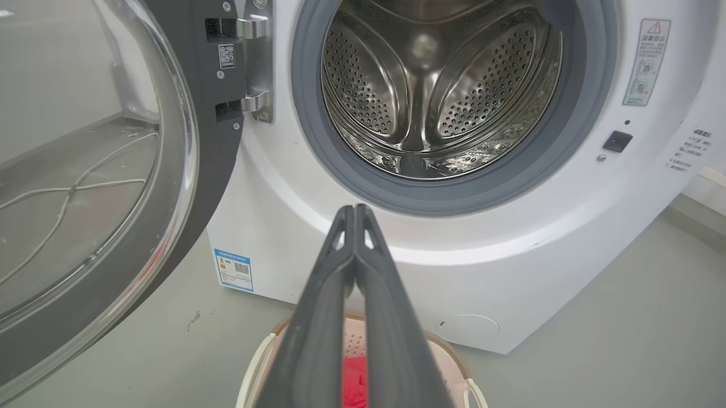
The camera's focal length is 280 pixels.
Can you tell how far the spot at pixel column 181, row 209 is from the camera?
Approximately 7.6 inches.

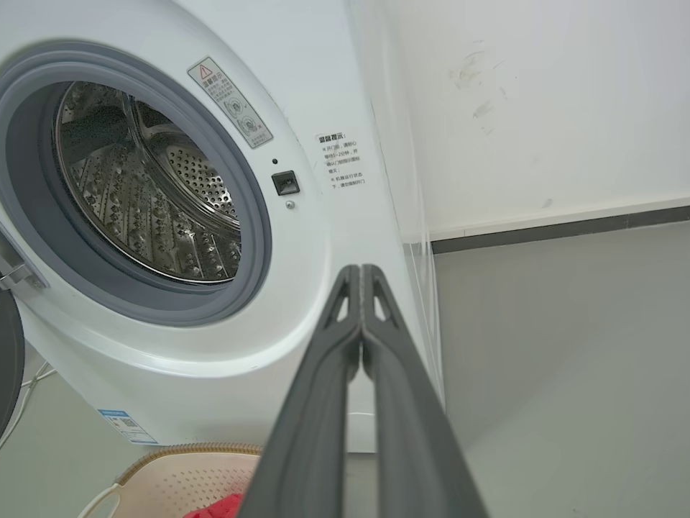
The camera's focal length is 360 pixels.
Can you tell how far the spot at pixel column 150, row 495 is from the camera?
Approximately 20.5 inches.

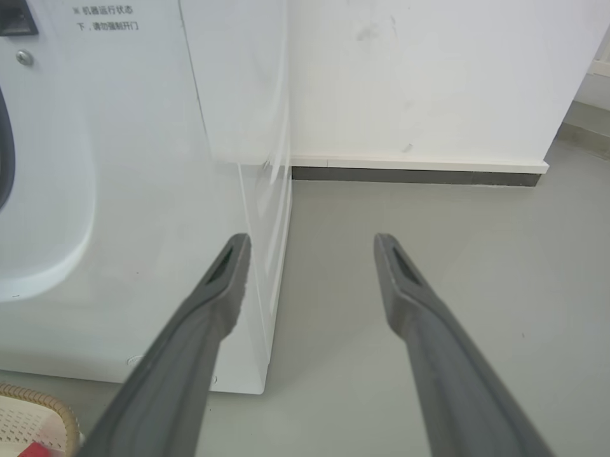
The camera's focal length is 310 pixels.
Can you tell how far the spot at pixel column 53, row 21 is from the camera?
Approximately 5.6 inches.

